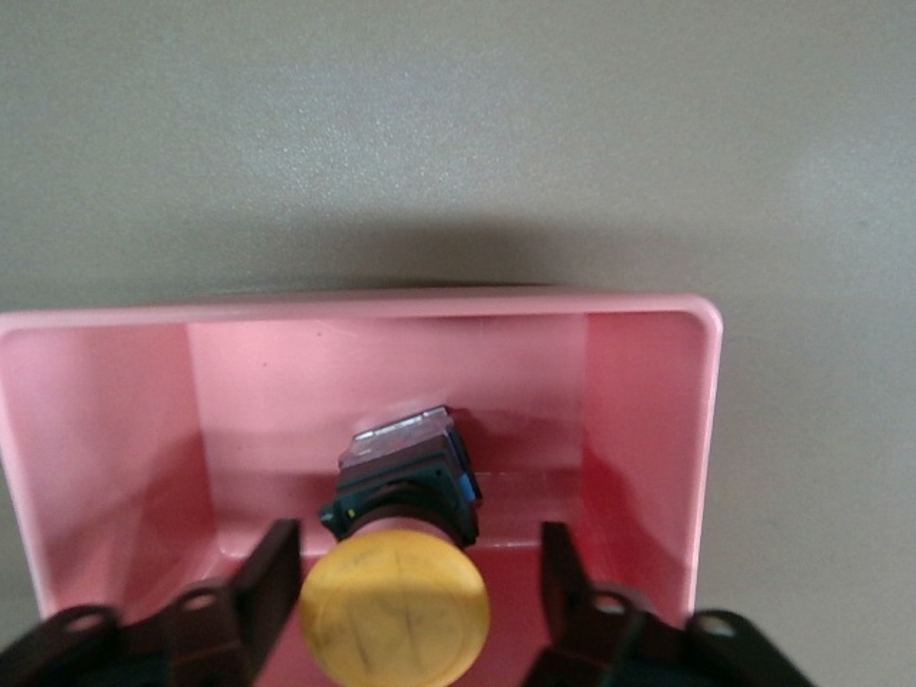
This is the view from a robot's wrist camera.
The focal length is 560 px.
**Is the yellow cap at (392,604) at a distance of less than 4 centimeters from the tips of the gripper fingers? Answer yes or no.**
No

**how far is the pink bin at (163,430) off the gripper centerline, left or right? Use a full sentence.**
Compared with the fingertips, the pink bin at (163,430) sits off to the side by 2.9 inches to the left.

